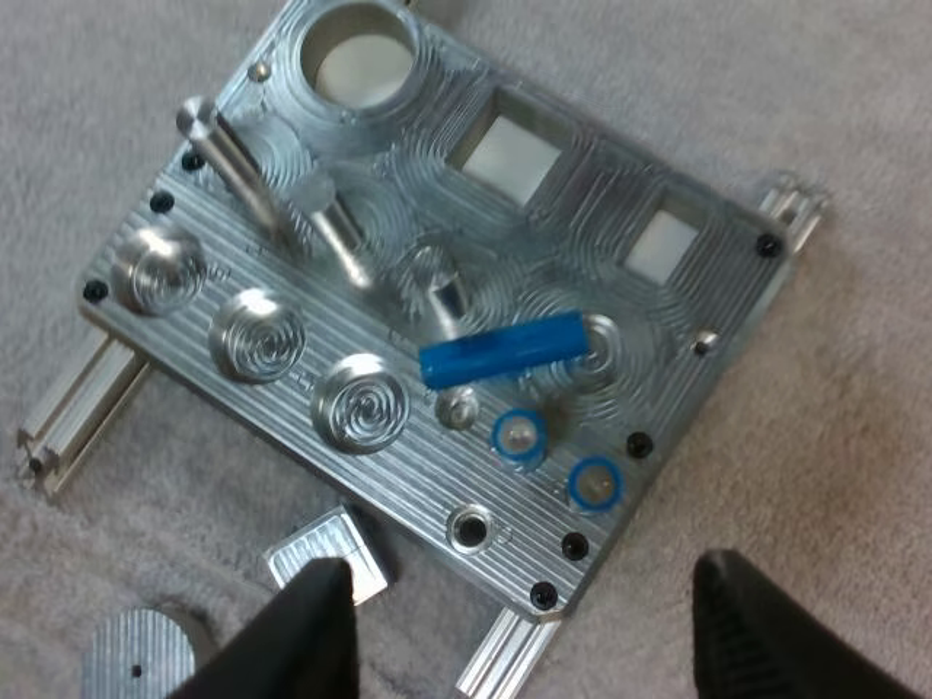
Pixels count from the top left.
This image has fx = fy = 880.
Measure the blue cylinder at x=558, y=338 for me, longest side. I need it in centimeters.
6 centimetres
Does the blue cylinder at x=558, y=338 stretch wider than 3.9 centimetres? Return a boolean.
False
